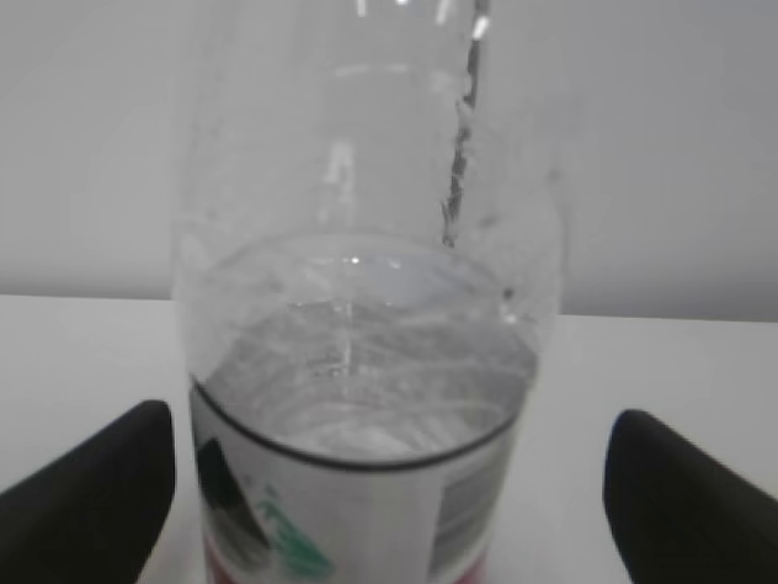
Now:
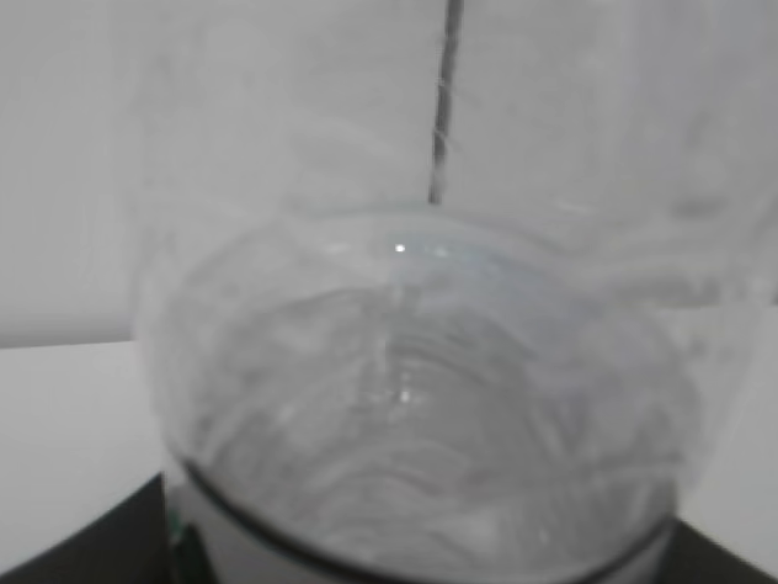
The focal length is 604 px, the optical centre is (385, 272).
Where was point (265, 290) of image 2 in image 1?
[317, 267]
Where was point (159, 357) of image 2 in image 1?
[226, 316]
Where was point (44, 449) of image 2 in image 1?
[134, 381]
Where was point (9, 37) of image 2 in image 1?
[128, 37]
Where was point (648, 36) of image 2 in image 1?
[678, 75]
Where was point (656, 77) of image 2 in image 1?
[684, 111]
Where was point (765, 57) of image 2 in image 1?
out of view
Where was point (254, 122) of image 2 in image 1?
[323, 123]
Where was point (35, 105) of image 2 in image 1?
[143, 95]
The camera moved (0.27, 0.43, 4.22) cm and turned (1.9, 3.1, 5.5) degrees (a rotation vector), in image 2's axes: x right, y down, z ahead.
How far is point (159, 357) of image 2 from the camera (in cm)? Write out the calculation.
Same point in image 1: (226, 316)
Lens distortion: small
Without the rotation = (226, 316) rotated by (-1.9, -3.1, -5.5) degrees = (196, 354)
Disparity in x = 196 - 159 = 37 px
Pixels from centre = 196 - 385 = -189 px
Depth = (focal length * move right - pixels from centre * move ahead) / disparity = (604 * 0.27 - (-189) * 4.22) / 37 = (163.08 - (-797.58)) / 37 = 960.66 / 37 = 26.0 cm
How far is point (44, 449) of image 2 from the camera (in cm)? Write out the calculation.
Same point in image 1: (134, 381)
Lens distortion: small
Without the rotation = (134, 381) rotated by (-1.9, -3.1, -5.5) degrees = (106, 431)
Disparity in x = 106 - 44 = 62 px
Pixels from centre = 106 - 385 = -279 px
Depth = (focal length * move right - pixels from centre * move ahead) / disparity = (604 * 0.27 - (-279) * 4.22) / 62 = (163.08 - (-1177.38)) / 62 = 1340.46 / 62 = 21.6 cm
